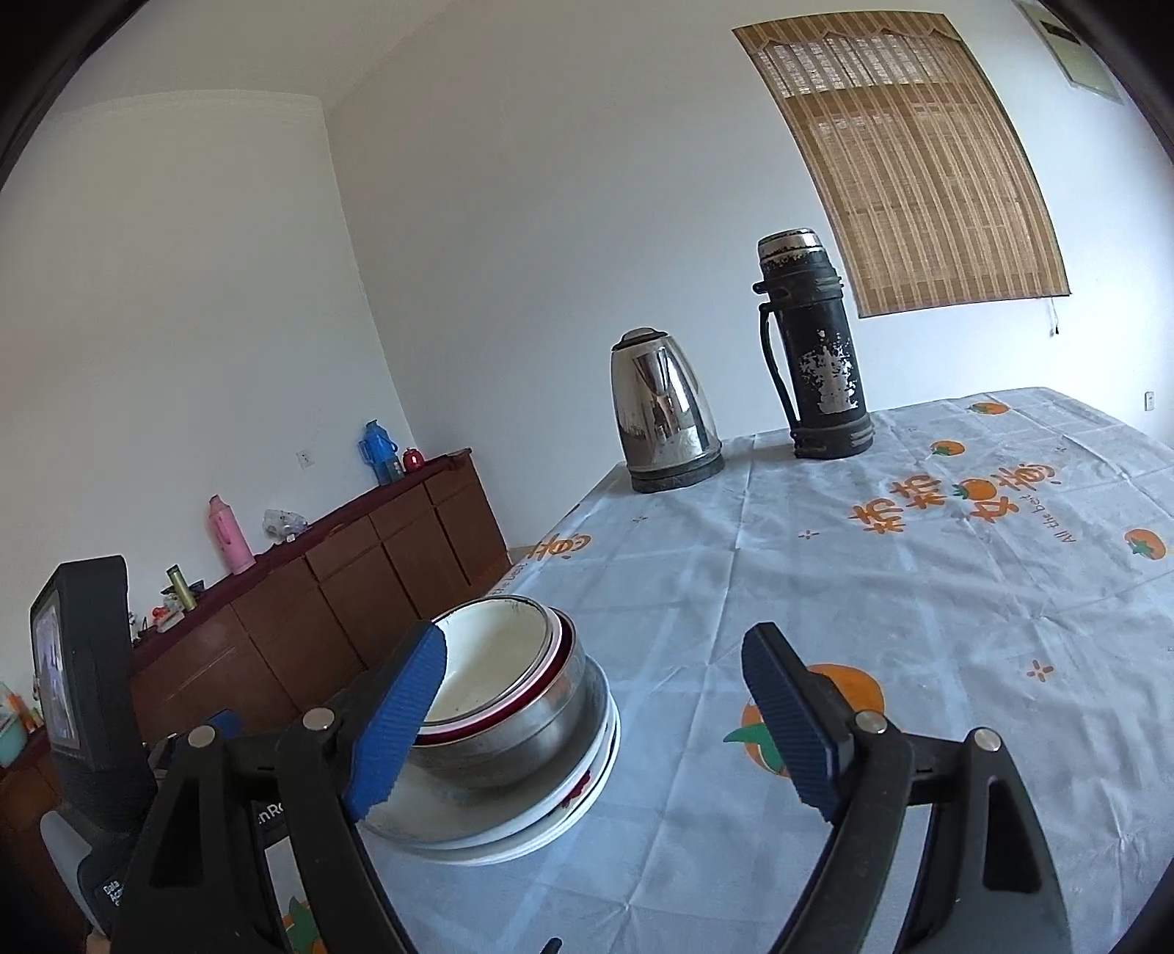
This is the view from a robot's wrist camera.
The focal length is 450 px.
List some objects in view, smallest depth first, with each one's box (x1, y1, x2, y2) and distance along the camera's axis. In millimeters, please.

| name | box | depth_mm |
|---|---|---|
| white plate | [407, 695, 621, 867] | 176 |
| stainless steel bowl | [407, 613, 591, 788] | 188 |
| white plate | [362, 657, 612, 849] | 205 |
| black thermos flask | [754, 229, 873, 459] | 570 |
| silver electric kettle | [611, 327, 724, 492] | 683 |
| brown wooden cabinet | [0, 451, 508, 950] | 1405 |
| pink thermos bottle | [209, 495, 255, 574] | 1539 |
| clear plastic bag | [263, 509, 308, 542] | 1848 |
| blue thermos flask | [358, 420, 404, 485] | 2398 |

